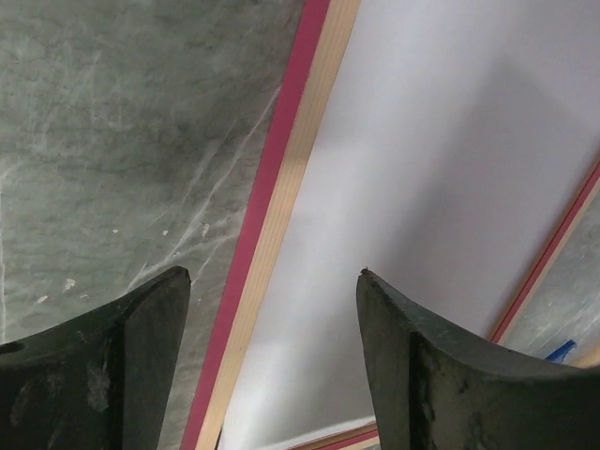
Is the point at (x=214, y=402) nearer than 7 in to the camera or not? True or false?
False

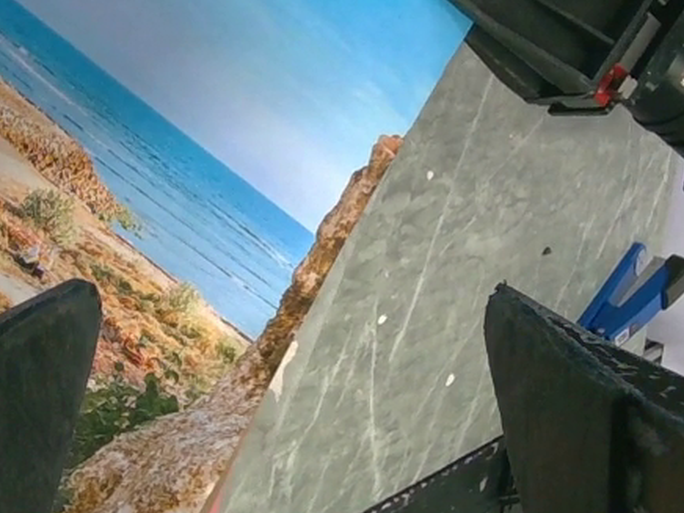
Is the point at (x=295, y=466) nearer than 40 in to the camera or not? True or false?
True

